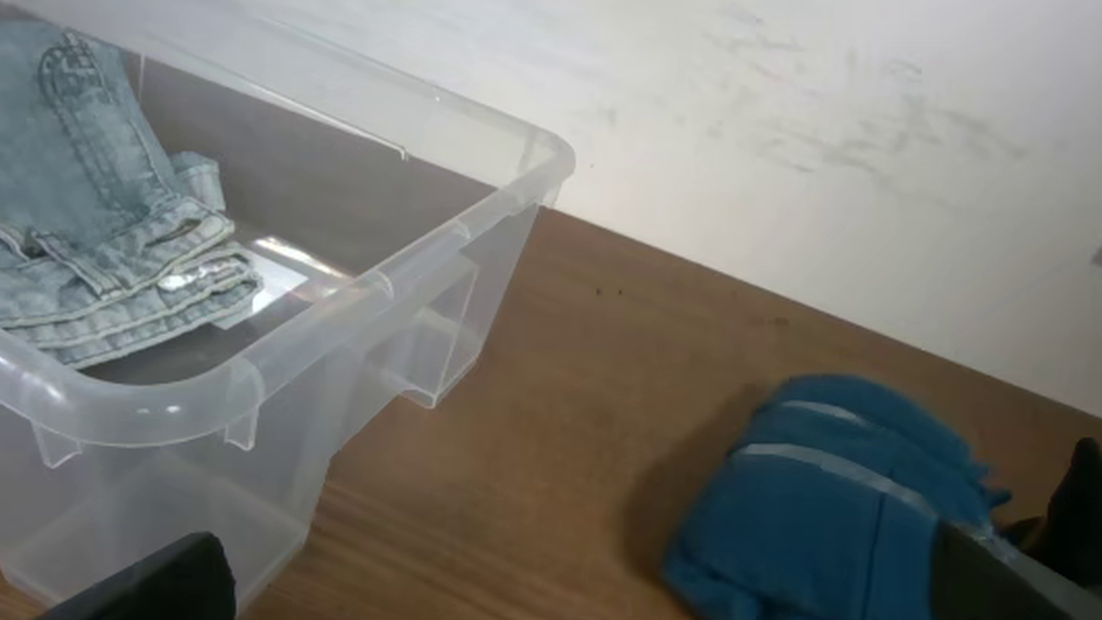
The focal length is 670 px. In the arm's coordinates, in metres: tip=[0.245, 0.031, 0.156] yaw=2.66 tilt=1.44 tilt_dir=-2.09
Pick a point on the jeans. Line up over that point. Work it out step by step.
Jeans: at (63, 229)
Spot straight below the gripper: below the image
Error right in the image ≈ -0.220 m
Error up in the image ≈ 0.243 m
Image right, in the arm's axes = (cos(yaw), sin(yaw)) = (cos(2.66), sin(2.66)) = (-0.886, 0.463)
Image up, in the arm's axes = (-sin(yaw), cos(yaw)) = (-0.463, -0.886)
Move = error right · image right + error up · image up = -0.220 · (-0.886, 0.463) + 0.243 · (-0.463, -0.886) = (0.082, -0.317) m
New position = tip + move = (0.245, 0.031) + (0.082, -0.317) = (0.327, -0.286) m
Length of the move = √(0.082² + (-0.317)²) = 0.327 m
Lined up already (within 0.02 m)? 0.327 ≥ 0.02, so no
